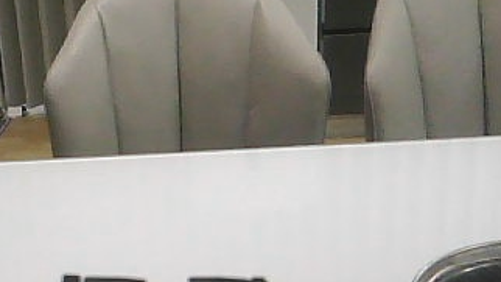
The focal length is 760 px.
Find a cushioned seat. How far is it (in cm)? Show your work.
Position in the image: (173, 61)
Edge pixels: (50, 69), (319, 56)
Apparent size = sqrt((319 - 50)**2 + (69 - 56)**2) = 269 px
Real size ~ 42.0 cm
Depth = focal length * real size / apparent size = 760 * 42.0 / 269 = 118.7 cm
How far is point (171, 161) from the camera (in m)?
0.890
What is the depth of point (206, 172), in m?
0.849
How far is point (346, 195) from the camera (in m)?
0.761
